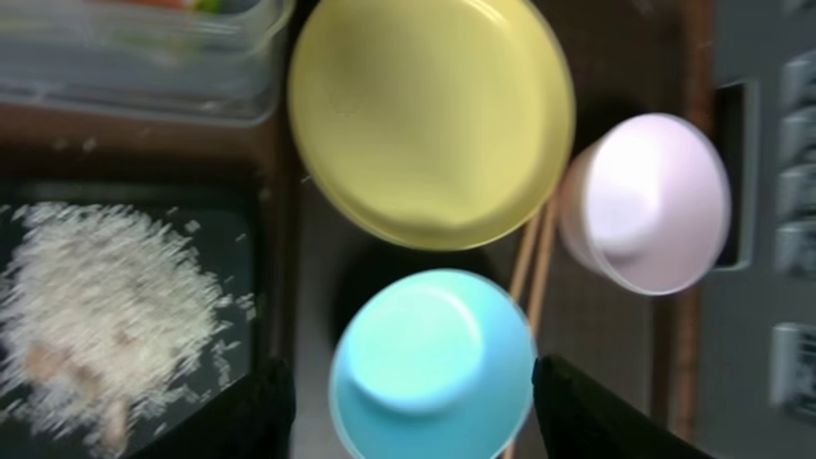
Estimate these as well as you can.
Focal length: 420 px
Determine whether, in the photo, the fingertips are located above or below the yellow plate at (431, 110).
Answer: In the photo, the fingertips are below the yellow plate at (431, 110).
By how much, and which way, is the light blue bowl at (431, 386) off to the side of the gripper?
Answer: Maybe 1.4 cm right.
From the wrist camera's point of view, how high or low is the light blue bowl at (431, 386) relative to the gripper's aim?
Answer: I'd say 14.2 cm down.
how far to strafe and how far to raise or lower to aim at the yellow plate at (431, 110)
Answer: Roughly 1.4 cm right and 2.2 cm up.
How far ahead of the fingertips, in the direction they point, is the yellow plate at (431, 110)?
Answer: The yellow plate at (431, 110): 21.2 cm.
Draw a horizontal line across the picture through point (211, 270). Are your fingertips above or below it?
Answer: The fingertips appear below point (211, 270) in the picture.
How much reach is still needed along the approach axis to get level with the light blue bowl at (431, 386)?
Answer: About 13.0 cm along the axis.
